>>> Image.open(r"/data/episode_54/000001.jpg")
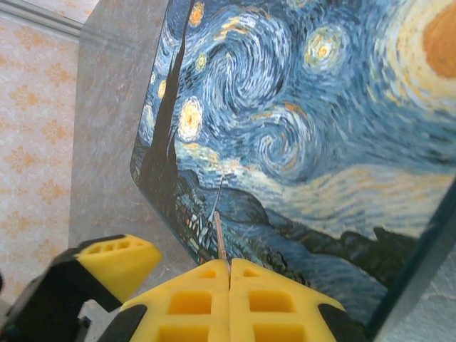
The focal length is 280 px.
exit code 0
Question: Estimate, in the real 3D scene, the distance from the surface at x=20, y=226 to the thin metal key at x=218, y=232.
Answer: approximately 67 cm

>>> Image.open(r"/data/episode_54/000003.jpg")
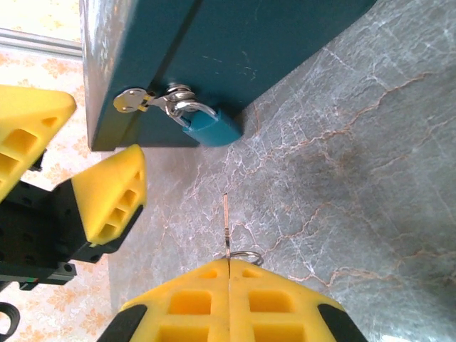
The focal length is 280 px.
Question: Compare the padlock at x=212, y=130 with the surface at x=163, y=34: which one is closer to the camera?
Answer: the surface at x=163, y=34

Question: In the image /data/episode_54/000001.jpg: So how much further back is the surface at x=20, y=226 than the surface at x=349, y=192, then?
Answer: approximately 53 cm

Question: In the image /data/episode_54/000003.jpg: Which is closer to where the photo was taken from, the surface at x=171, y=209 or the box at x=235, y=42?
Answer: the box at x=235, y=42

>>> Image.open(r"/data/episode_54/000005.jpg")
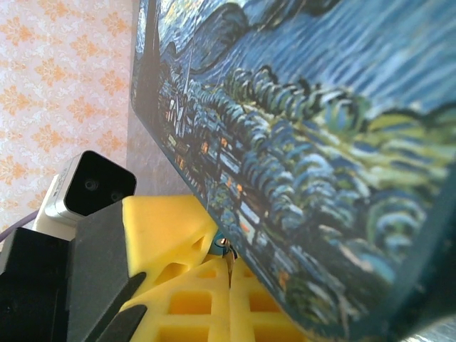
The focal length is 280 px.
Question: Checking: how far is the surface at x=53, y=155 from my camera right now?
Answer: approximately 59 cm

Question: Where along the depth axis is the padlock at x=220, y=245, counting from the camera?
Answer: approximately 10 cm

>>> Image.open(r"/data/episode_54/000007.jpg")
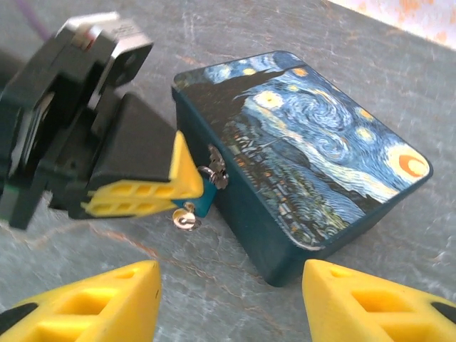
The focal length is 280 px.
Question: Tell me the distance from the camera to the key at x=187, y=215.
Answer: approximately 17 cm

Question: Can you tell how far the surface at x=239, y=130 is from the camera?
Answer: approximately 20 cm

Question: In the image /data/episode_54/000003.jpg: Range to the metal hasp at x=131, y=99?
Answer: approximately 12 cm

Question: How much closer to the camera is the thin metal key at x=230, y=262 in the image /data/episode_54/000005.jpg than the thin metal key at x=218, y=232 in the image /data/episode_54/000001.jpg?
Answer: 3 cm

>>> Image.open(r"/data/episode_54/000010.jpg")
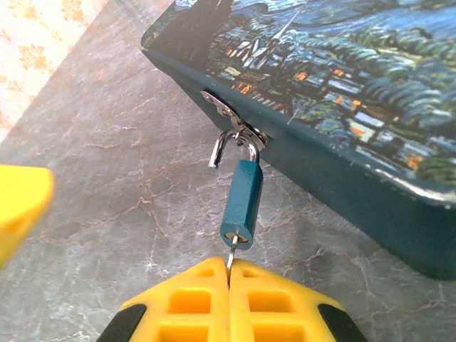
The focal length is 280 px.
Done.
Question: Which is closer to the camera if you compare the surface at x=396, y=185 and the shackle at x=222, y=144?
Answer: the surface at x=396, y=185

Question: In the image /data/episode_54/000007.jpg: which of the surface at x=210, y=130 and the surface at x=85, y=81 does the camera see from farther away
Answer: the surface at x=210, y=130

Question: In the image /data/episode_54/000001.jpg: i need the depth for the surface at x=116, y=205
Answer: approximately 42 cm

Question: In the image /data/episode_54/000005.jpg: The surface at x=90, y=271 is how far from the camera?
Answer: approximately 10 cm

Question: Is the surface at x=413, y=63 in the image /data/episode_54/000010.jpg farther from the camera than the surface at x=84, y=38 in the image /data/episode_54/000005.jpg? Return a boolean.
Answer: false

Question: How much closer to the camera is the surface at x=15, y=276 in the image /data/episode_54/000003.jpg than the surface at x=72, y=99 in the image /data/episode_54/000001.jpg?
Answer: 54 cm

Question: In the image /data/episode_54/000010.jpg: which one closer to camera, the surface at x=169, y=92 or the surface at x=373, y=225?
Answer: the surface at x=373, y=225

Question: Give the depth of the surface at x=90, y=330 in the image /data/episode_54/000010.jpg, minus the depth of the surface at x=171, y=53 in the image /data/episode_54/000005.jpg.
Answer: 7 cm

